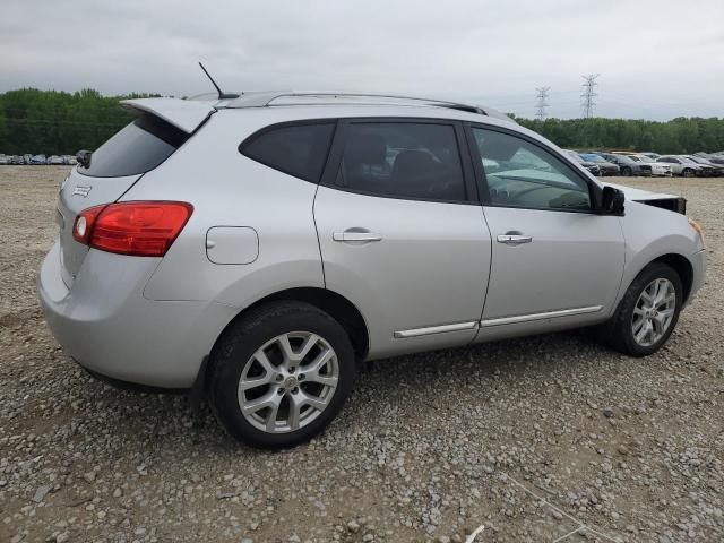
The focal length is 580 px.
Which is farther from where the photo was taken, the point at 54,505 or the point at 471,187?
the point at 471,187

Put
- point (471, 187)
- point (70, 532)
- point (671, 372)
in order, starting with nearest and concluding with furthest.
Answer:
point (70, 532) → point (471, 187) → point (671, 372)

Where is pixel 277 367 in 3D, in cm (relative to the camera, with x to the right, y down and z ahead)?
(-41, 46, 281)

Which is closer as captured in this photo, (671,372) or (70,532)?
(70,532)

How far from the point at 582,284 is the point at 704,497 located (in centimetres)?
141

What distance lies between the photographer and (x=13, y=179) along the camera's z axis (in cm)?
1986

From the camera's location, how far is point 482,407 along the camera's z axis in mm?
3418

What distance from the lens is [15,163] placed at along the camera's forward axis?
212 ft

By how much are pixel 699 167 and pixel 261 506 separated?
42406 mm

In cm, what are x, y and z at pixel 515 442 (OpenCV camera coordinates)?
(81, 90, 307)

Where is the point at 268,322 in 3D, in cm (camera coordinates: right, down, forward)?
(-43, 24, 267)

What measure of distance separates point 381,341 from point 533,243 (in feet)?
3.60

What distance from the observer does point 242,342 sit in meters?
2.63

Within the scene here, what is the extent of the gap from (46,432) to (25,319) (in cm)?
189

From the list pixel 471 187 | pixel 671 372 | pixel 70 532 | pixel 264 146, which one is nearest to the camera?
pixel 70 532

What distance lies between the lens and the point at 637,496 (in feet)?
8.82

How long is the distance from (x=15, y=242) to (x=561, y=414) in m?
7.31

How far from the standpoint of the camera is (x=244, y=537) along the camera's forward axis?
233 cm

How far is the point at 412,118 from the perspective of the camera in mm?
3232

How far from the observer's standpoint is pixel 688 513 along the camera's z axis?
2.59m

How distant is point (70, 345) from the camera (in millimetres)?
2609

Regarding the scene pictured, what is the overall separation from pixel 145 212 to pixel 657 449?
2.82 metres

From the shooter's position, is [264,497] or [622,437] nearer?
[264,497]
